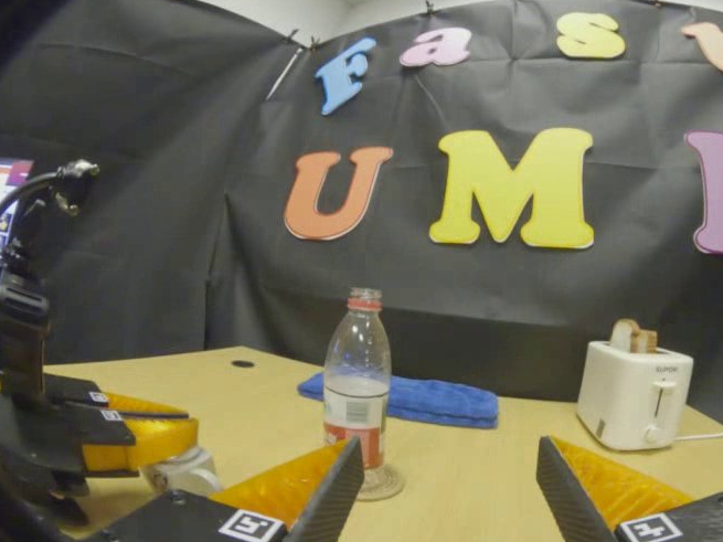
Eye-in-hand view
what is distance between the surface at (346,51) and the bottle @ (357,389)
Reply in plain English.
Estimated: 53.4 inches.
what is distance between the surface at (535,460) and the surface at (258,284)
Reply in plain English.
Estimated: 33.9 inches.
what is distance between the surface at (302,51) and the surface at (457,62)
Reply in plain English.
Estimated: 33.6 inches.
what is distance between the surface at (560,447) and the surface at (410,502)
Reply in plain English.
Estimated: 9.4 inches.
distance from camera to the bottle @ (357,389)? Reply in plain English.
It's roughly 11.5 inches from the lens.
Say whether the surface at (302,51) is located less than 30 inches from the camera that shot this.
No
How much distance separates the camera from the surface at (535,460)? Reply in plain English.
I'd estimate 13.6 inches.
